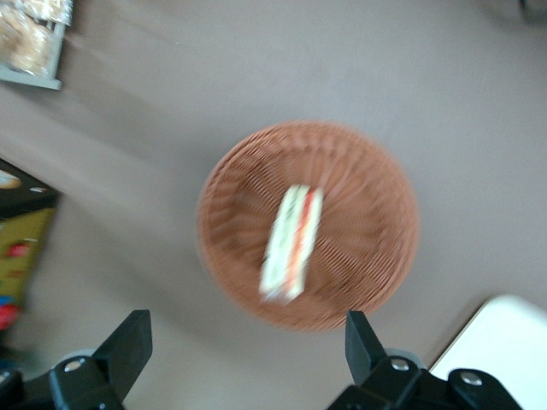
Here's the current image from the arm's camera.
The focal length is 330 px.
What's the camera's distance to the basket located at 224,174? Roughly is fine. Tell me briefly.
=> Somewhere near 44 centimeters.
Tell me the width of the wrapped sandwich wedge located at 292,243 in the real world. Roughly is fine. Tell me briefly.
=> Probably around 6 centimeters.
is the basket located at 224,174 thinner than 20 centimeters across
=> No.
Estimate the actual length of the wrapped sandwich wedge located at 292,243. Roughly is fine. Tell me briefly.
=> Around 16 centimeters, longest side.
